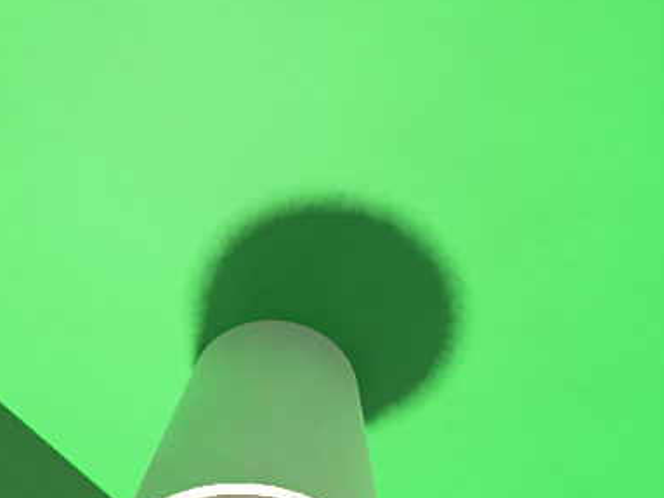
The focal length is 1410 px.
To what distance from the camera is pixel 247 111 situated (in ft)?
1.338

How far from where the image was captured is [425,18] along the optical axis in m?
0.392

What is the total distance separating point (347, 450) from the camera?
0.387 meters

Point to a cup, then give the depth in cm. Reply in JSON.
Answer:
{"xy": [266, 441], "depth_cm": 37.0}

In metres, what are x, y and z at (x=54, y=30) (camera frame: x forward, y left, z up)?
(0.398, 0.079, 0.062)

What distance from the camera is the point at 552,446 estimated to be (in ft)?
1.507

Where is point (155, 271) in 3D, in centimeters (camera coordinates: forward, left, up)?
(43.4, 5.5, -0.7)

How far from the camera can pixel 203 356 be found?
1.439 feet

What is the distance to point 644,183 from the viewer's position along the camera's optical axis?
1.358ft

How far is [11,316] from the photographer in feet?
1.455

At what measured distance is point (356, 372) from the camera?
449mm
